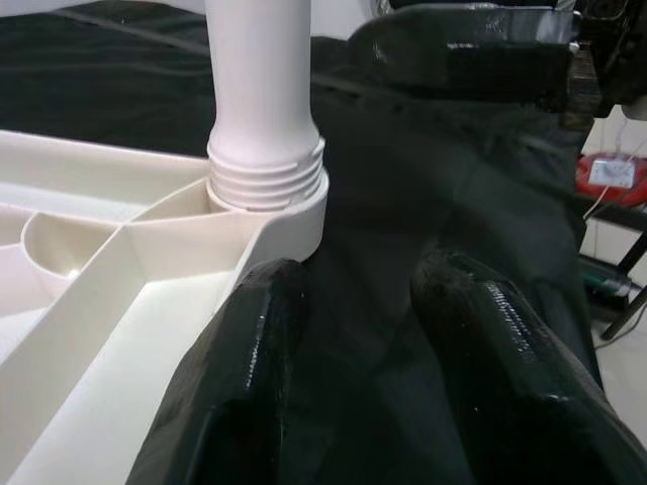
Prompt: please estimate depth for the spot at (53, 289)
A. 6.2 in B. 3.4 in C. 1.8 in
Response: A

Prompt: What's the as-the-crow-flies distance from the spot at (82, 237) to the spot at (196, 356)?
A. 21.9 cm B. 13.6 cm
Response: B

